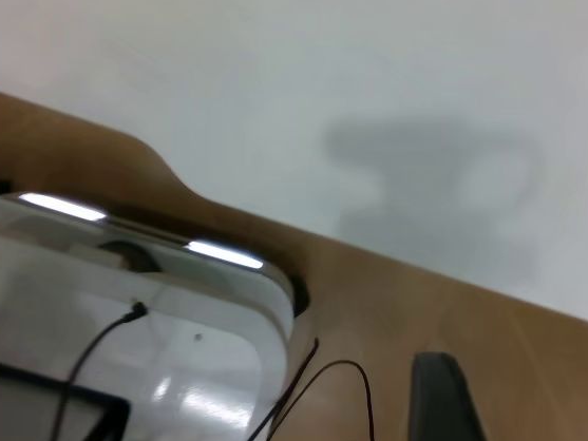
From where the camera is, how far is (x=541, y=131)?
1.379 feet

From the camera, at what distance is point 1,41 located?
0.426 m

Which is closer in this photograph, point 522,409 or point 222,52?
point 222,52

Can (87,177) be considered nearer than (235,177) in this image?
No

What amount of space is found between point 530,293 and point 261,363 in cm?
27.3

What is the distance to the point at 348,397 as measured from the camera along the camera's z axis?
3.467ft

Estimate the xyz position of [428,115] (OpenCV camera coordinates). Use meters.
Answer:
(0.088, -0.069, 0.422)

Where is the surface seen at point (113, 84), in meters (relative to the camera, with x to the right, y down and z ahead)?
(-0.119, -0.089, 0.426)

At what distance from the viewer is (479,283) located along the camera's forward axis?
435 millimetres

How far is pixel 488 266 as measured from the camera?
43.3 centimetres

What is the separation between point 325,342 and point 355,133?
670 millimetres

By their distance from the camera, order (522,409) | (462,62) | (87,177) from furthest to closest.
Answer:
(522,409) > (87,177) > (462,62)

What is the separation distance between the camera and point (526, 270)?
431mm

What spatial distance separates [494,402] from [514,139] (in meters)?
0.741

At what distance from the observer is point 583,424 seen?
3.438 ft

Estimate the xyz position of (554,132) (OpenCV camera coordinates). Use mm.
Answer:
(170, -58, 420)

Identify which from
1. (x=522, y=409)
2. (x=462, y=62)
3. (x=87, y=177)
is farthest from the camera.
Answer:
(x=522, y=409)

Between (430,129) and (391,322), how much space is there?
65.3cm

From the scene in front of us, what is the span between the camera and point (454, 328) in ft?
3.373

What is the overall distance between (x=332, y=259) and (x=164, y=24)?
25.20 inches

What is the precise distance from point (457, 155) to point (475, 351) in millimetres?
685

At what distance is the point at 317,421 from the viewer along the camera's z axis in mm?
1064
